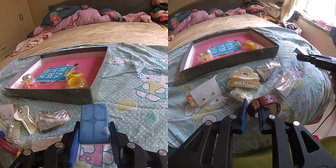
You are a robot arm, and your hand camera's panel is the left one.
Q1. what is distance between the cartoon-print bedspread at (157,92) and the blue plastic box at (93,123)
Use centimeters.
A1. 16.2 centimeters

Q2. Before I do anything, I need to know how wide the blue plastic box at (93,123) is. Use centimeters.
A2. 2.8 centimeters

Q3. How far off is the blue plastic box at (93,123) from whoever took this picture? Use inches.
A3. 4.1 inches

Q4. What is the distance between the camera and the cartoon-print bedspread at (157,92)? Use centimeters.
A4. 19.4 centimeters

